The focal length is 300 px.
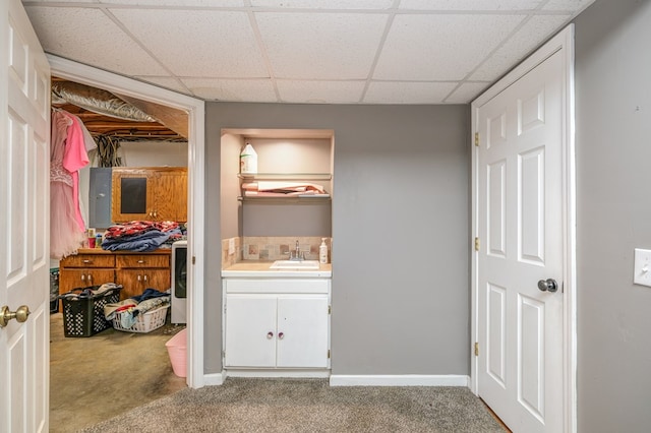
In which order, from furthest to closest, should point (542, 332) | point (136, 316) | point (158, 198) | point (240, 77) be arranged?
1. point (158, 198)
2. point (136, 316)
3. point (240, 77)
4. point (542, 332)

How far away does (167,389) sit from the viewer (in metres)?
2.29

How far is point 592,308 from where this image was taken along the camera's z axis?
1.31 metres

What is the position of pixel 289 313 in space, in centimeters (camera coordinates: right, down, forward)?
(-28, 76, 238)

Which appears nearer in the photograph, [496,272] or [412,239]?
[496,272]

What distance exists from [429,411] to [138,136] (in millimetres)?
4690

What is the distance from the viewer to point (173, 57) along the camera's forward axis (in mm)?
1693

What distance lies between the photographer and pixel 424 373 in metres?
2.36

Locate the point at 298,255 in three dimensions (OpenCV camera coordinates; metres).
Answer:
(-0.26, 0.38, 2.94)

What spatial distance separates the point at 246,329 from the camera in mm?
2379

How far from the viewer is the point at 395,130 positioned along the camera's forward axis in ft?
7.78

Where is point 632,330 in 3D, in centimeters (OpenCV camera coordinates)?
(115, 43, 113)

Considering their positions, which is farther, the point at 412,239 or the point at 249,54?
the point at 412,239

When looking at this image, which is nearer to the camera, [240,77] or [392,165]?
[240,77]

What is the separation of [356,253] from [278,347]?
0.96 m

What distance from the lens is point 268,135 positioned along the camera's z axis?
2762mm

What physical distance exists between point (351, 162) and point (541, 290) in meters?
1.46

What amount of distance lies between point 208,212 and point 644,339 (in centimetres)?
247

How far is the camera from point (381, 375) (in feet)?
7.71

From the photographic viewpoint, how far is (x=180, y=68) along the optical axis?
1.82 m

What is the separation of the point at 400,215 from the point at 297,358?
1.37 m

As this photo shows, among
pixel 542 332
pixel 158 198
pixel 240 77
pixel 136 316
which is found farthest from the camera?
pixel 158 198

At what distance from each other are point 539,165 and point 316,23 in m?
1.33
